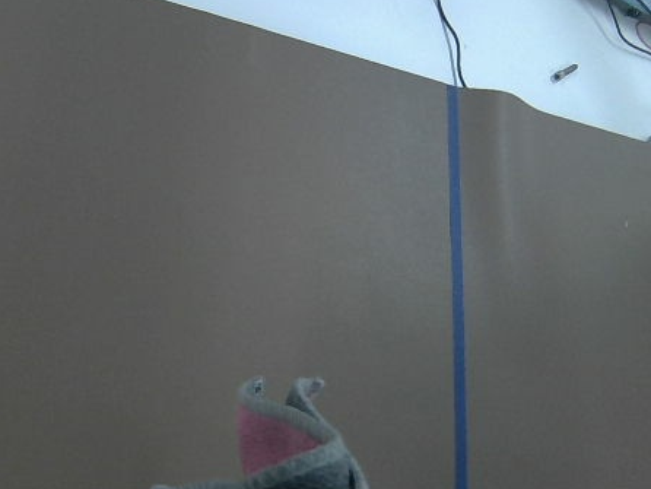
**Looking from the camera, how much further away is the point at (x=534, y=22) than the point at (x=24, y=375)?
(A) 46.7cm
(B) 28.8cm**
(A)

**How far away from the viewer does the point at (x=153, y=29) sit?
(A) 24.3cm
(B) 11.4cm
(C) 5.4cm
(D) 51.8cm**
(D)

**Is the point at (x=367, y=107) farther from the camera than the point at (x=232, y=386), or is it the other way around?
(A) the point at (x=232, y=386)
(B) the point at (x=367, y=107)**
(B)

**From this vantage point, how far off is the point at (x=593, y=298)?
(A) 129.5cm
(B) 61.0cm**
(B)

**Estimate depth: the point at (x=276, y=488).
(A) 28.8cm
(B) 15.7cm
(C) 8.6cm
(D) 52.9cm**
(B)

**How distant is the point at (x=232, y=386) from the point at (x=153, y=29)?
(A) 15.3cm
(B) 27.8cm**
(B)

